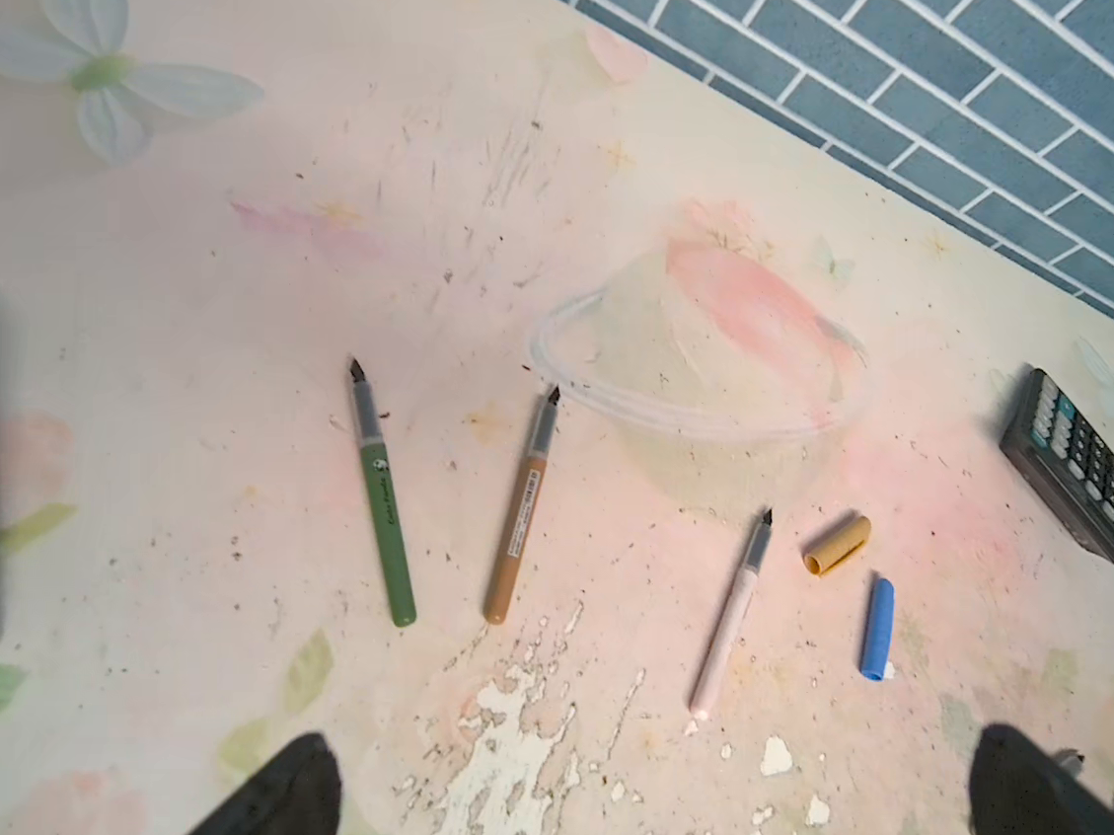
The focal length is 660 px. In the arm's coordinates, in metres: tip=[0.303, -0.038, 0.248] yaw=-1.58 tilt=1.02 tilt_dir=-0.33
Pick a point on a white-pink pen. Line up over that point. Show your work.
White-pink pen: pixel (705, 699)
Spot straight below the gripper: (380, 749)
Error right in the picture ≈ 0.159 m
Error up in the picture ≈ 0.020 m
Picture right, in the arm's axes = (cos(yaw), sin(yaw)) = (cos(-1.58), sin(-1.58)) = (-0.009, -1.000)
Picture up, in the arm's axes = (-sin(yaw), cos(yaw)) = (1.000, -0.009)
Move = error right × picture right + error up × picture up = 0.159 × (-0.009, -1.000) + 0.020 × (1.000, -0.009) = (0.019, -0.159) m
Target = tip + move = (0.303, -0.038) + (0.019, -0.159) = (0.322, -0.197) m
Distance to move = √(0.019² + (-0.159)²) = 0.160 m
Lined up before moving (within 0.02 m)? 0.160 ≥ 0.02, so no
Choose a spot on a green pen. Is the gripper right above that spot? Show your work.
Green pen: pixel (375, 464)
Spot straight below the gripper: (380, 749)
Error right in the picture ≈ -0.023 m
Error up in the picture ≈ 0.113 m
Picture right, in the arm's axes = (cos(yaw), sin(yaw)) = (cos(-1.58), sin(-1.58)) = (-0.009, -1.000)
Picture up, in the arm's axes = (-sin(yaw), cos(yaw)) = (1.000, -0.009)
Move = error right × picture right + error up × picture up = -0.023 × (-0.009, -1.000) + 0.113 × (1.000, -0.009) = (0.113, 0.022) m
Target = tip + move = (0.303, -0.038) + (0.113, 0.022) = (0.416, -0.016) m
Distance to move = √(0.113² + 0.022²) = 0.115 m
Lined up (within 0.02 m)? 0.115 ≥ 0.02, so no
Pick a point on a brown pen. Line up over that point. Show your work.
Brown pen: pixel (533, 464)
Spot straight below the gripper: (380, 749)
Error right in the picture ≈ 0.054 m
Error up in the picture ≈ 0.125 m
Picture right, in the arm's axes = (cos(yaw), sin(yaw)) = (cos(-1.58), sin(-1.58)) = (-0.009, -1.000)
Picture up, in the arm's axes = (-sin(yaw), cos(yaw)) = (1.000, -0.009)
Move = error right × picture right + error up × picture up = 0.054 × (-0.009, -1.000) + 0.125 × (1.000, -0.009) = (0.125, -0.055) m
Target = tip + move = (0.303, -0.038) + (0.125, -0.055) = (0.428, -0.093) m
Distance to move = √(0.125² + (-0.055)²) = 0.137 m
Lined up before moving (within 0.02 m)? 0.137 ≥ 0.02, so no
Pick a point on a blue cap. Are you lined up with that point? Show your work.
Blue cap: pixel (875, 653)
Spot straight below the gripper: (380, 749)
Error right in the picture ≈ 0.279 m
Error up in the picture ≈ 0.046 m
Picture right, in the arm's axes = (cos(yaw), sin(yaw)) = (cos(-1.58), sin(-1.58)) = (-0.009, -1.000)
Picture up, in the arm's axes = (-sin(yaw), cos(yaw)) = (1.000, -0.009)
Move = error right × picture right + error up × picture up = 0.279 × (-0.009, -1.000) + 0.046 × (1.000, -0.009) = (0.043, -0.279) m
Target = tip + move = (0.303, -0.038) + (0.043, -0.279) = (0.346, -0.317) m
Distance to move = √(0.043² + (-0.279)²) = 0.282 m
Lined up (within 0.02 m)? 0.282 ≥ 0.02, so no
